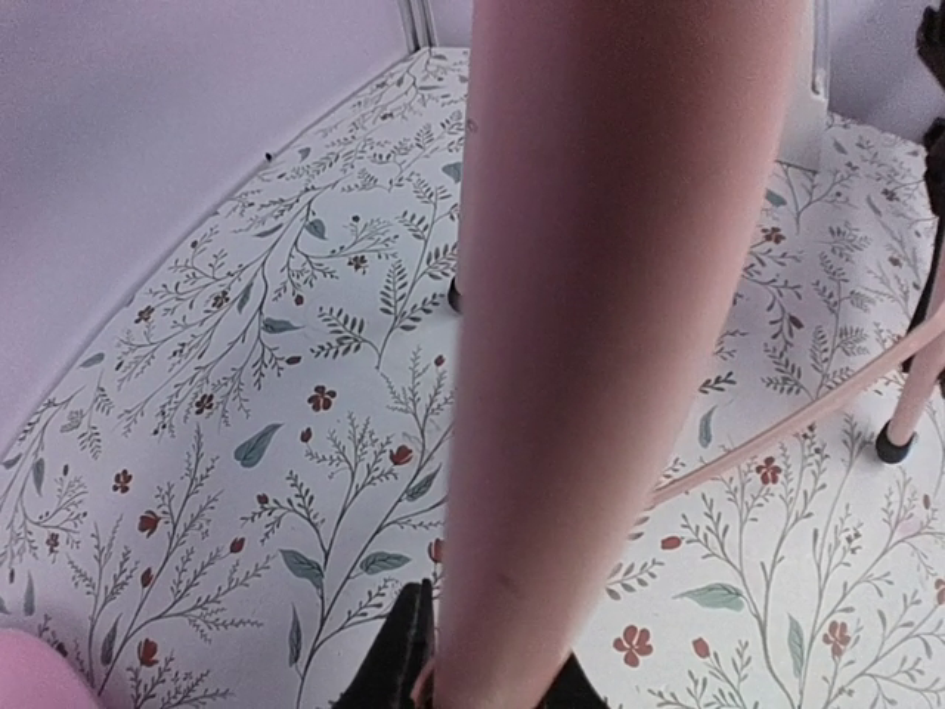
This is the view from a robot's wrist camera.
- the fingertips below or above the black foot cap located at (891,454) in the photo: below
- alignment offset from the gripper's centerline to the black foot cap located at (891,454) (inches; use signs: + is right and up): 8.4, -1.7
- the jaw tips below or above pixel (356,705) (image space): above
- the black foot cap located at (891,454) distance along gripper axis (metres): 0.086
